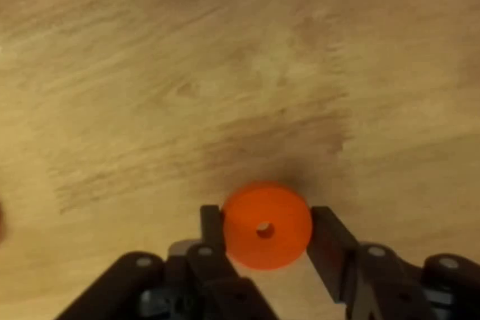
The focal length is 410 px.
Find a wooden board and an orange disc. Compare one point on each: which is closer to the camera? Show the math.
Wooden board: pixel (112, 98), depth ≈ 17.8 cm
Orange disc: pixel (267, 211), depth ≈ 15.6 cm
Depths: 15.6 < 17.8
Closer: orange disc
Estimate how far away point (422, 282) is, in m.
0.12
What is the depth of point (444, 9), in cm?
16.4
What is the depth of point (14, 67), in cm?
17.5
